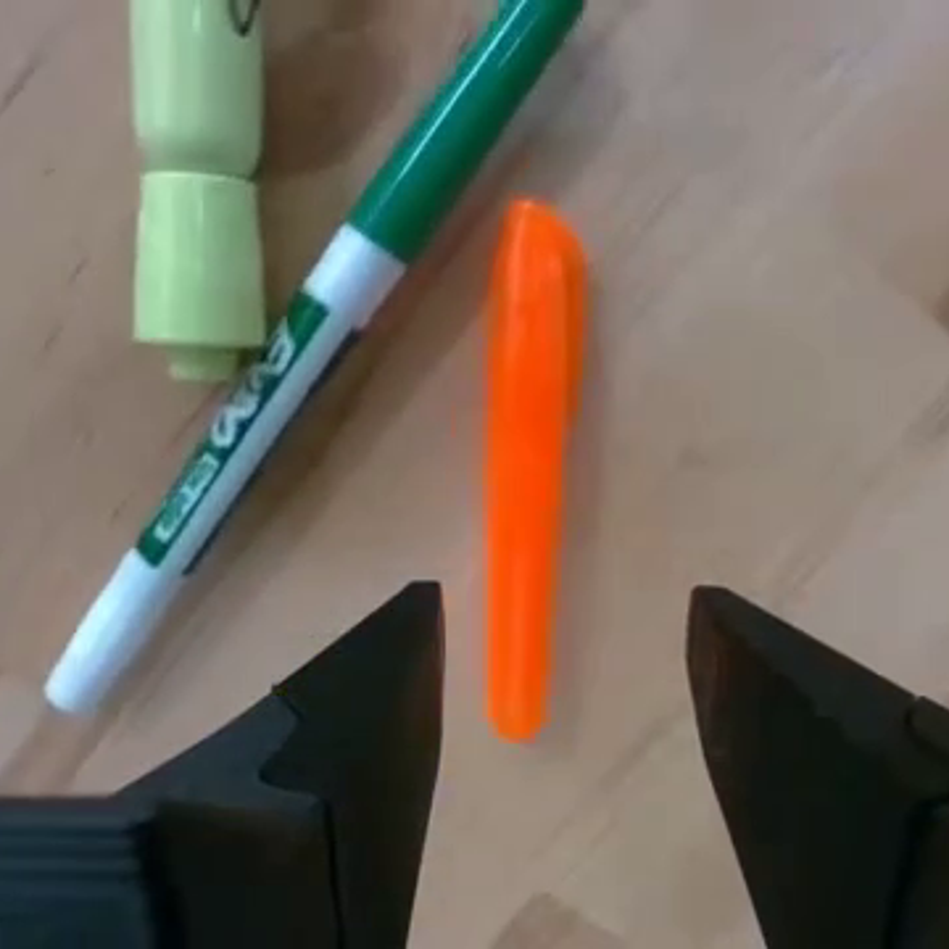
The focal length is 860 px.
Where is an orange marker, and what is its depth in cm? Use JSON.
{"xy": [536, 462], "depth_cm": 13.7}
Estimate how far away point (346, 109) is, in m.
0.127
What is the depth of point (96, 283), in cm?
13.0
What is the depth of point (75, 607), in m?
0.142
